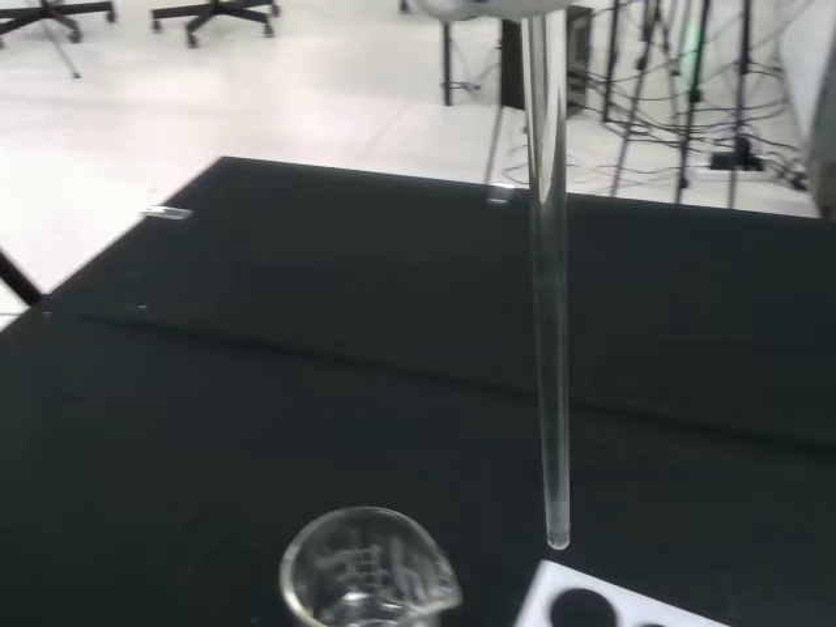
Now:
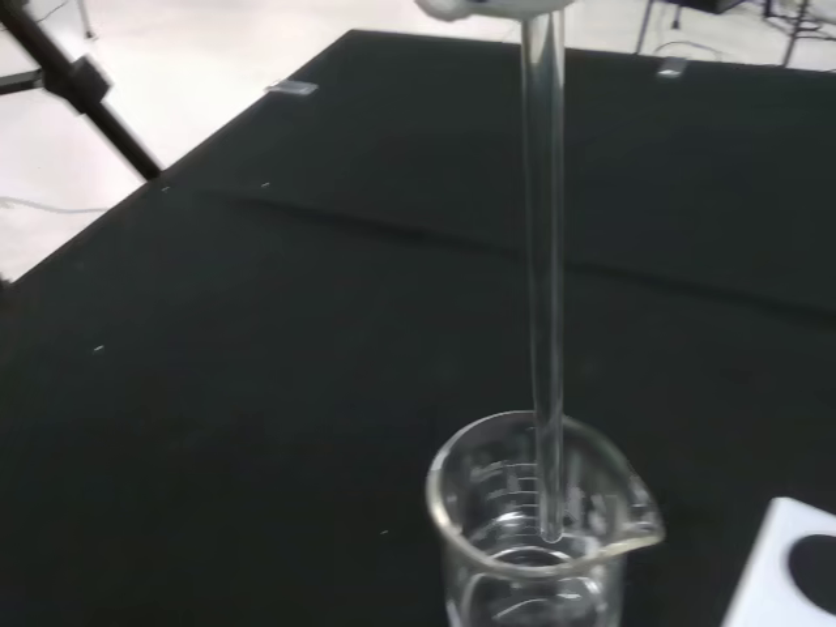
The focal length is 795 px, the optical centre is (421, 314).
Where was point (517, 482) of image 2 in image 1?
[355, 567]
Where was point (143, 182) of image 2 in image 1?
[24, 307]
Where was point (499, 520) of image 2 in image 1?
[345, 600]
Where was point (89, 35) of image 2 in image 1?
out of view
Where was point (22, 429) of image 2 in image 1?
out of view
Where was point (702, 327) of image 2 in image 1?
[517, 423]
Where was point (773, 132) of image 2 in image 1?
[578, 253]
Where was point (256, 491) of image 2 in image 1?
[139, 593]
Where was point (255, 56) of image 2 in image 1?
[128, 155]
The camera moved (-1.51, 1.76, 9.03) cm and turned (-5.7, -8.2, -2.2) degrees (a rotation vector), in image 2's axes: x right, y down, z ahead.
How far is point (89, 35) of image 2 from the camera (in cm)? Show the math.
In image 1: out of view, so can't triangulate
Depth ~ 301.0 cm
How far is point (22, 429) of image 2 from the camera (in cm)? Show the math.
In image 1: out of view, so can't triangulate
Depth ~ 44.2 cm
